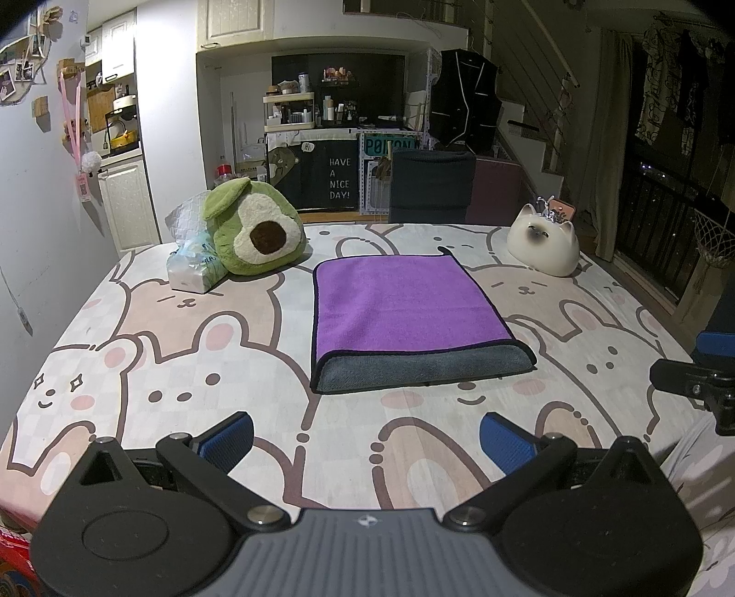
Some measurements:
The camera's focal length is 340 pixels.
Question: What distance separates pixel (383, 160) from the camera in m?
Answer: 1.998 metres

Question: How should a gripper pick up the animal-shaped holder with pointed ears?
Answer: Grip it gently around its rounded body and keep it upright so nothing inside spills out.

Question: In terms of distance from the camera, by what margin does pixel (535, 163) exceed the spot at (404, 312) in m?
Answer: 1.536 metres

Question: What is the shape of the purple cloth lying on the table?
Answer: It is roughly rectangular, with its near edge folded over.

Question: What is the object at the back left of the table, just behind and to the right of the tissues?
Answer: An avocado plush toy

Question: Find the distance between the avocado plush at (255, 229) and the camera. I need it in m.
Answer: 0.562 metres

